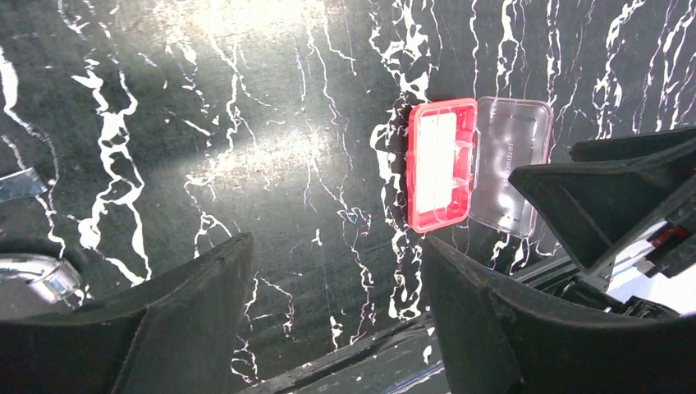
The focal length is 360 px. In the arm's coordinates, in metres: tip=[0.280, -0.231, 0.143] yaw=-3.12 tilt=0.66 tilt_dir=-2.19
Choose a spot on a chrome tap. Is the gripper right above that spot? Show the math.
Chrome tap: at (49, 274)
Where the gripper would land: (263, 167)
Error right in the picture: about -0.137 m
Error up in the picture: about -0.046 m
Picture right, in the arm's axes = (cos(yaw), sin(yaw)) = (cos(-3.12), sin(-3.12)) = (-1.000, -0.022)
Picture up, in the arm's axes = (-sin(yaw), cos(yaw)) = (0.022, -1.000)
Move = error right * picture right + error up * picture up = -0.137 * (-1.000, -0.022) + (-0.046) * (0.022, -1.000) = (0.136, 0.049) m
Goal = tip + move = (0.280, -0.231) + (0.136, 0.049) = (0.416, -0.182) m
Distance to move = sqrt(0.136^2 + 0.049^2) = 0.145 m
Lined up (within 0.02 m)? 0.145 >= 0.02, so no
